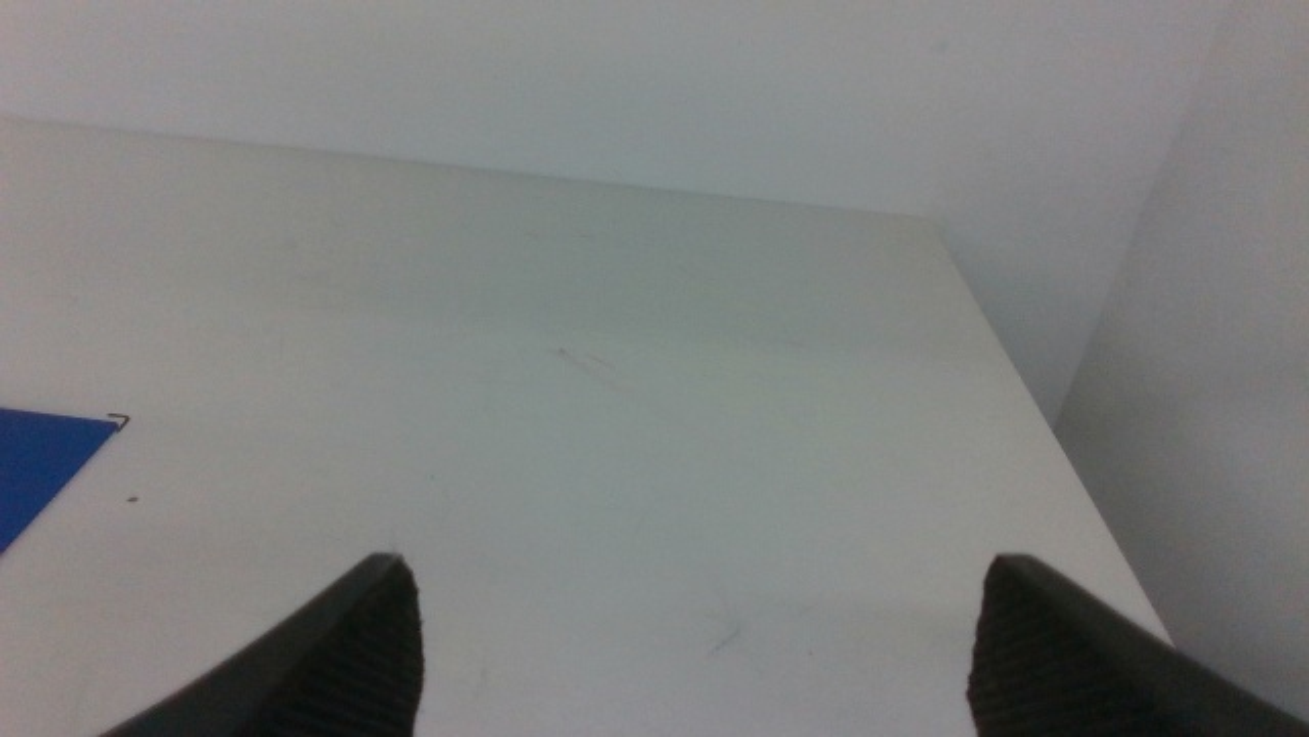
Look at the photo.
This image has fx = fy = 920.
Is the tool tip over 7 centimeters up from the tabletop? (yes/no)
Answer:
Yes
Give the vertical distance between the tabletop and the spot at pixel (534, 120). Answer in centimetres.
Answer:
Its height is 4 centimeters.
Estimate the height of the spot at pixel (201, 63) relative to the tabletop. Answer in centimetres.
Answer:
It's 5 centimeters up.
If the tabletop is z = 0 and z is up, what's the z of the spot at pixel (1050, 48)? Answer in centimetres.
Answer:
Its height is 12 centimeters.
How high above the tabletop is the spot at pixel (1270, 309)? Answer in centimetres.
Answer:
It's 3 centimeters up.
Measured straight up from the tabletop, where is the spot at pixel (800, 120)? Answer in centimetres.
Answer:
Its height is 6 centimeters.
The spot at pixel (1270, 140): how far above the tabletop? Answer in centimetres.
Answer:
Its height is 10 centimeters.
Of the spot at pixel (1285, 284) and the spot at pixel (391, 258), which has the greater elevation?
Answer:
It's the spot at pixel (1285, 284).
